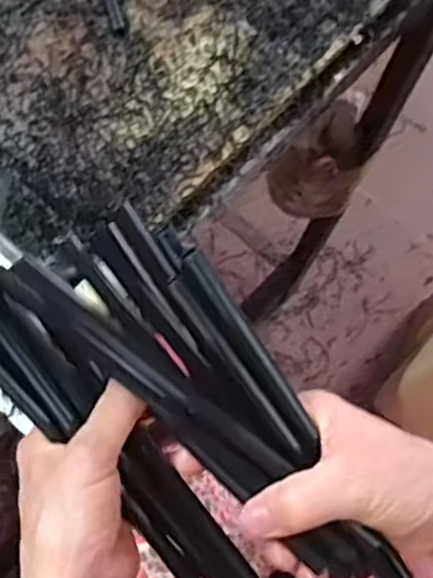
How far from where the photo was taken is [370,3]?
52.3cm

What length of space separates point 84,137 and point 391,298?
963 millimetres

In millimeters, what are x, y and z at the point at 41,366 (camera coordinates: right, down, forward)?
(-82, 36, 310)

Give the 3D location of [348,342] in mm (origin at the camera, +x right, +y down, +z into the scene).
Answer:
(227, 99, 1248)

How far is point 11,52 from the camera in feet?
1.584

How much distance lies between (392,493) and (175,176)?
0.247 meters

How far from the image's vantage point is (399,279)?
4.336 ft

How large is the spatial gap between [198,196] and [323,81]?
125 mm

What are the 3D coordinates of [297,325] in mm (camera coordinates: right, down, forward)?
(138, 70, 1240)

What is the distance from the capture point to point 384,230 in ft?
4.370

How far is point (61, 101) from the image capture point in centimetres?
47.2

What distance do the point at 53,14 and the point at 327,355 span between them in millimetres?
858

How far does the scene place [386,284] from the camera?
1335 millimetres

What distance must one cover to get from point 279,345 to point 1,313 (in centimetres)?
94.3

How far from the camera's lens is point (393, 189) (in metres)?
1.356

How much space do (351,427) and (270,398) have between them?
40 millimetres

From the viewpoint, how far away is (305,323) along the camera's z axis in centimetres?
124.5

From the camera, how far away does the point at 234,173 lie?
478 millimetres
